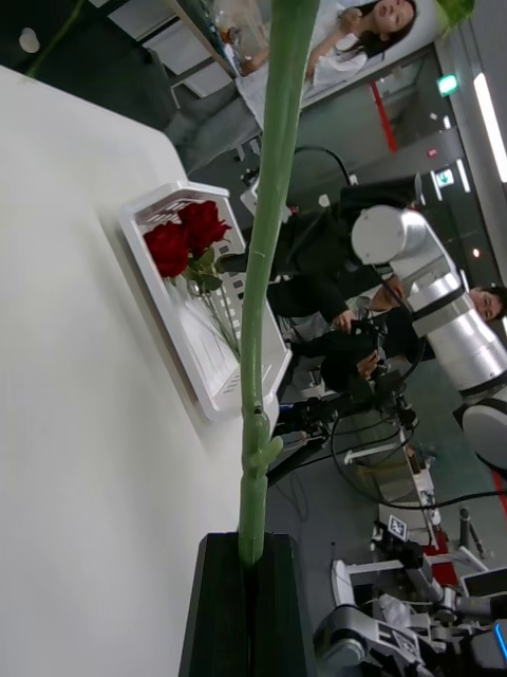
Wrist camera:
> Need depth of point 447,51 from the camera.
About 4381 millimeters
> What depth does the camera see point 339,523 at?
About 4108 millimeters
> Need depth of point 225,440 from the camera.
About 736 millimeters
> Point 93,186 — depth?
About 602 millimeters
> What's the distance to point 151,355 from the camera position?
About 604 millimeters
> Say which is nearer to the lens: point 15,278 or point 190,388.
Point 15,278
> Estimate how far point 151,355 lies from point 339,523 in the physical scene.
About 4076 millimeters
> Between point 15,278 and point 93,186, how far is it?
About 244 millimeters
